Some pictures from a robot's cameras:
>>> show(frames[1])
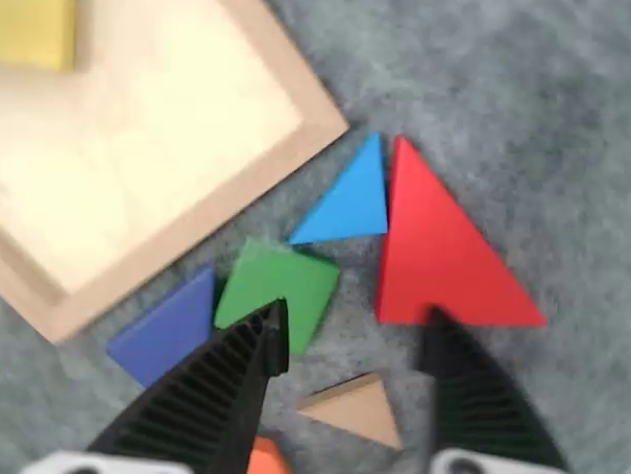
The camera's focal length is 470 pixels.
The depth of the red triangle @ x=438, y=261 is 17 cm.
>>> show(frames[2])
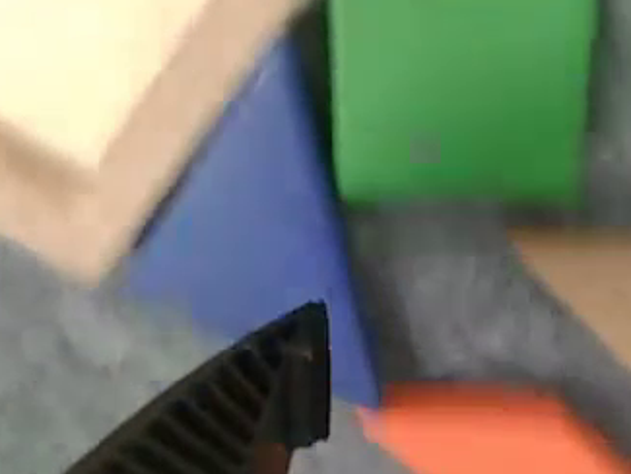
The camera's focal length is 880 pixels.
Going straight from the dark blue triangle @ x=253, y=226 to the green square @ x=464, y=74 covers 4 cm.
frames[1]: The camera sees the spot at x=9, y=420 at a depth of 17 cm.
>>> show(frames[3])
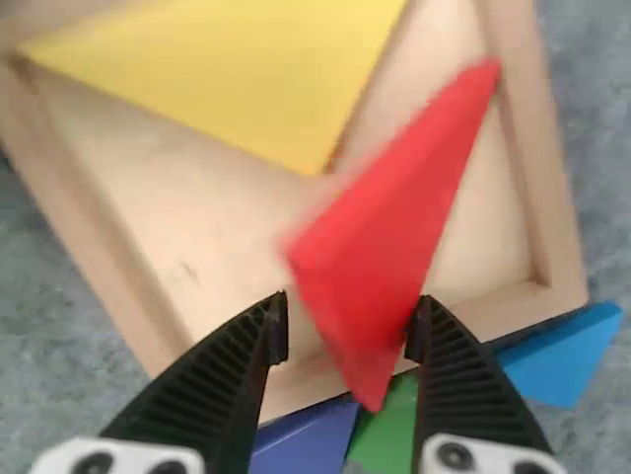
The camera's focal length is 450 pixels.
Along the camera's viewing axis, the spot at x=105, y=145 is 11 cm out.
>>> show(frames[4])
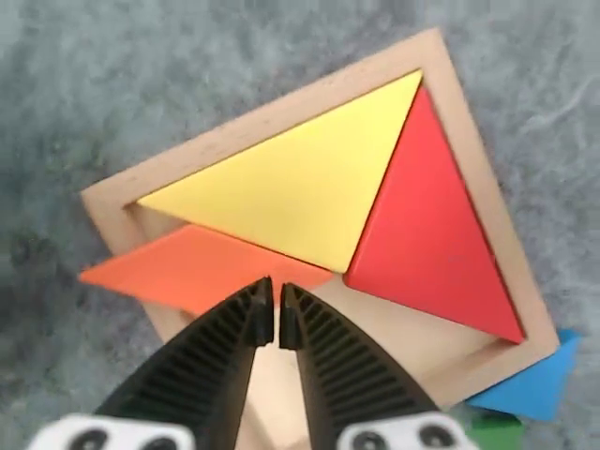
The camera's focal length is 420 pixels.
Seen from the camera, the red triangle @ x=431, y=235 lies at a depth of 14 cm.
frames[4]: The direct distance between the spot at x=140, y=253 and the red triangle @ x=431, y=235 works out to 9 cm.
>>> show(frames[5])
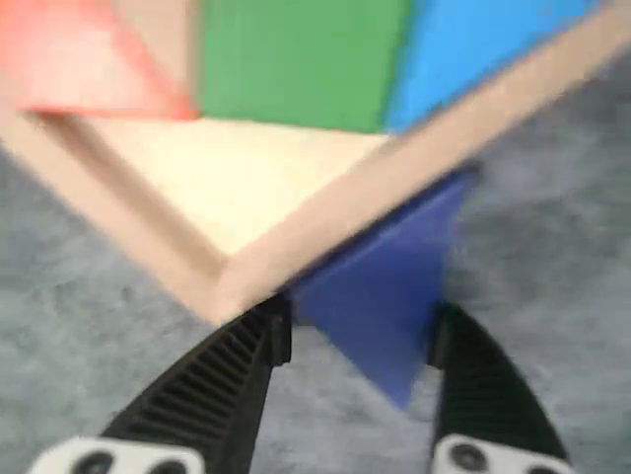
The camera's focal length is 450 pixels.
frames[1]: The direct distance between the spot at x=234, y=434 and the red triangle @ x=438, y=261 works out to 11 cm.
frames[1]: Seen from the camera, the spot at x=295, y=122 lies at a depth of 15 cm.
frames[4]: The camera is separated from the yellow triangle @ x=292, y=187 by 13 cm.
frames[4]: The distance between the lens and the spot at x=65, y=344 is 14 cm.
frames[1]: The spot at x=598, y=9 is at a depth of 16 cm.
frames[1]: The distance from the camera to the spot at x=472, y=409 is 9 cm.
